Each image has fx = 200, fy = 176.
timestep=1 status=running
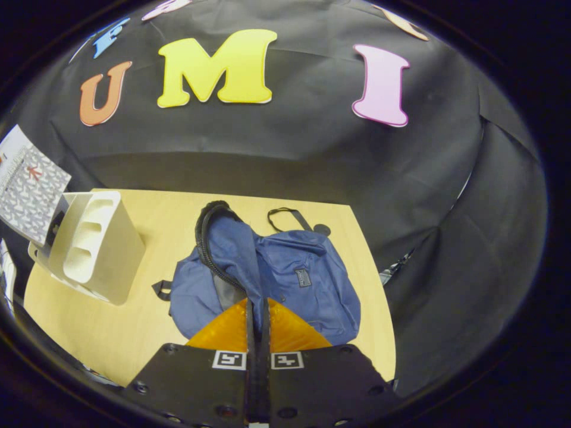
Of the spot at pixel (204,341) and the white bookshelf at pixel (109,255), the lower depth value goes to the spot at pixel (204,341).
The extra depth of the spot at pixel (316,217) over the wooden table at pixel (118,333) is 445 mm.
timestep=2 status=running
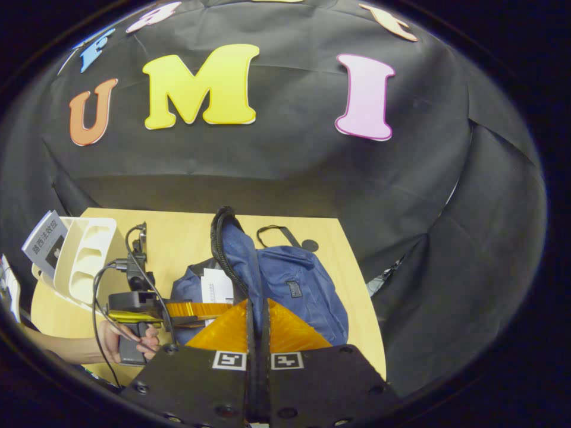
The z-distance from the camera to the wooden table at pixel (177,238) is 578 mm.
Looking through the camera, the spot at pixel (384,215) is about 711 mm away.
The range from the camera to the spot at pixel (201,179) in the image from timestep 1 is 639 mm.
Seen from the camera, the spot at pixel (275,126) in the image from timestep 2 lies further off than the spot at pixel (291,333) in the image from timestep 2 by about 412 mm.
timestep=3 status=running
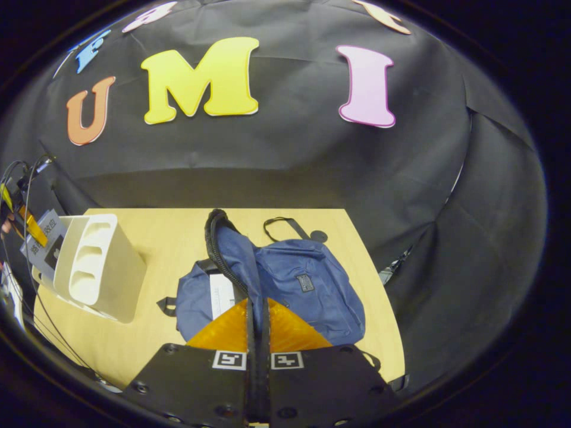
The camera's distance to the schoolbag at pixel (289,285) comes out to 390 mm.
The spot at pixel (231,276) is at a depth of 144 mm.
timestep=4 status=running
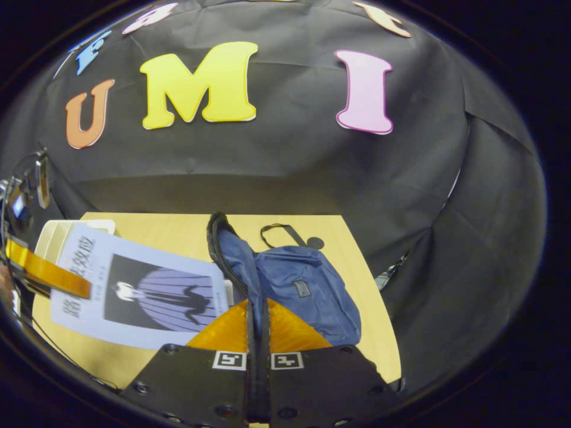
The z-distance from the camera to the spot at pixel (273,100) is 450 mm.
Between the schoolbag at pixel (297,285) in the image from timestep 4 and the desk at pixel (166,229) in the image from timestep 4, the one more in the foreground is the schoolbag.
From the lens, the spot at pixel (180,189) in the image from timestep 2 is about 615 mm away.
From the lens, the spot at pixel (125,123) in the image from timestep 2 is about 432 mm away.
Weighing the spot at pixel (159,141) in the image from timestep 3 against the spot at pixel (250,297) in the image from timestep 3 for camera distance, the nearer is the spot at pixel (250,297) in the image from timestep 3.
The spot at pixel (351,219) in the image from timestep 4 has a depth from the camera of 742 mm.
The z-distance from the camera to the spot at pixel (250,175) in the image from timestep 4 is 585 mm.
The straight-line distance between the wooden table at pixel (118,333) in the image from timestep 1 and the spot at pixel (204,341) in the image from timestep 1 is 395 mm.
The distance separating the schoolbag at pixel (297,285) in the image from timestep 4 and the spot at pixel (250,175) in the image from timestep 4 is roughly 385 mm.
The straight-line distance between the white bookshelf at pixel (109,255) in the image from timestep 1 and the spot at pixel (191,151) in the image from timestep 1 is 443 mm.
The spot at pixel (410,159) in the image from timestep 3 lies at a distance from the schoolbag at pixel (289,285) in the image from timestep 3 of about 604 mm.
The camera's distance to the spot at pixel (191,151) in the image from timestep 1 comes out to 555 mm.
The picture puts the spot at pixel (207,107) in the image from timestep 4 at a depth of 447 mm.
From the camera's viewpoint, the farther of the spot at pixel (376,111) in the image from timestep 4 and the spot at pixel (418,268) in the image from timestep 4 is the spot at pixel (418,268) in the image from timestep 4.
